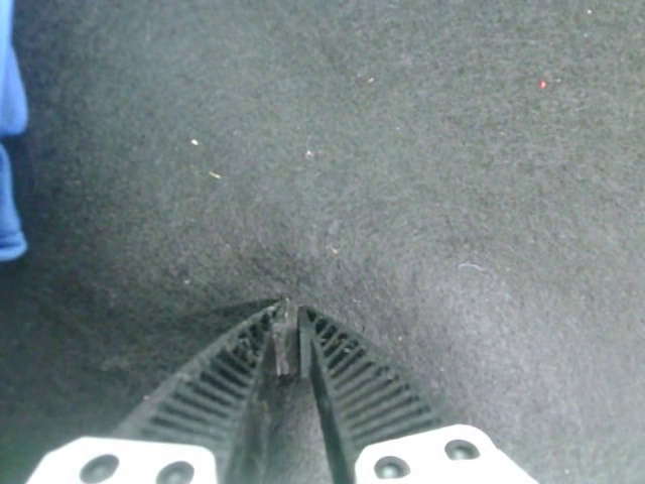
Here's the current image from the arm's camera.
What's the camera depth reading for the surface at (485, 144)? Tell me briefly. The camera depth at the surface at (485, 144) is 0.158 meters.
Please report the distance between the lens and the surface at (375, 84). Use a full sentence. The surface at (375, 84) has a depth from the camera of 0.154 meters.
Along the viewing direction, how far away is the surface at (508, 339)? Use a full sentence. In this image, the depth of the surface at (508, 339) is roughly 0.158 meters.
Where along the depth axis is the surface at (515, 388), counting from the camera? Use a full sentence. Measured from the camera, the surface at (515, 388) is 0.158 meters away.
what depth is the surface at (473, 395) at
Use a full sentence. The surface at (473, 395) lies at roughly 0.157 meters from the camera.
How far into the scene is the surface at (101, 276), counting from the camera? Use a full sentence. The estimated depth of the surface at (101, 276) from the camera is 0.143 meters.
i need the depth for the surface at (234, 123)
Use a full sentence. Seen from the camera, the surface at (234, 123) lies at a depth of 0.148 meters.
